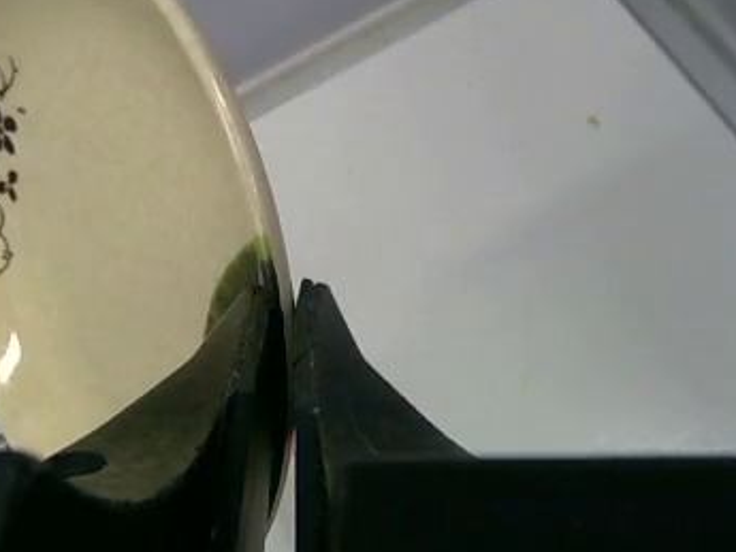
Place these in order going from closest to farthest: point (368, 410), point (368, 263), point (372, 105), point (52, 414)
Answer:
point (368, 410)
point (52, 414)
point (368, 263)
point (372, 105)

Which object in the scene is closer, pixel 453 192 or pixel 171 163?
pixel 171 163

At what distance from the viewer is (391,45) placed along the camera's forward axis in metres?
0.536

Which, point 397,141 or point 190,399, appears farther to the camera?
point 397,141

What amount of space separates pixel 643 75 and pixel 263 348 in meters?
0.423

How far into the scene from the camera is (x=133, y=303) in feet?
0.643

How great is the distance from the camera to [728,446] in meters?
0.408

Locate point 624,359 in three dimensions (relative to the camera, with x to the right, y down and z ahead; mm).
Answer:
(127, 41, 433)

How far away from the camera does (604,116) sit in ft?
1.577

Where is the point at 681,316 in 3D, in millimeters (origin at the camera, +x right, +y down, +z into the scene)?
(156, 19, 432)

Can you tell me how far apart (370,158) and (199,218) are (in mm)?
348

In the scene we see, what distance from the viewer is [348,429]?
8.6 centimetres

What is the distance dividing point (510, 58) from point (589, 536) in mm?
503

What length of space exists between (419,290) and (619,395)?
117 millimetres

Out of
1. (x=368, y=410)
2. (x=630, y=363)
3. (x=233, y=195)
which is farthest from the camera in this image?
(x=630, y=363)

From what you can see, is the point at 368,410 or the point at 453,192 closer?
the point at 368,410

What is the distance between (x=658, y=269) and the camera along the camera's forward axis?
44.3cm

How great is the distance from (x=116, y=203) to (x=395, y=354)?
28.8 centimetres

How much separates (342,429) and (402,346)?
1.246 ft

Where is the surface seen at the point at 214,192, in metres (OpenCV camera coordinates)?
(-0.030, -0.016, 0.162)

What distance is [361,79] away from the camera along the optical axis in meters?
0.532

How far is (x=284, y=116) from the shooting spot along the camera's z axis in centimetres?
53.7

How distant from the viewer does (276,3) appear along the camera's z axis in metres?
0.519
